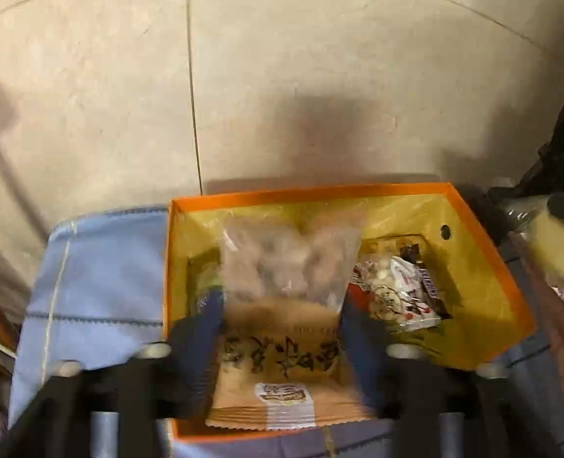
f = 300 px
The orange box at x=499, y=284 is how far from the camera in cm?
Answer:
27.0 cm
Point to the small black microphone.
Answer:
No small black microphone in view, so I can't say.
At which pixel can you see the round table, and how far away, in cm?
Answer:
I can't tell, because I don't see any round table.
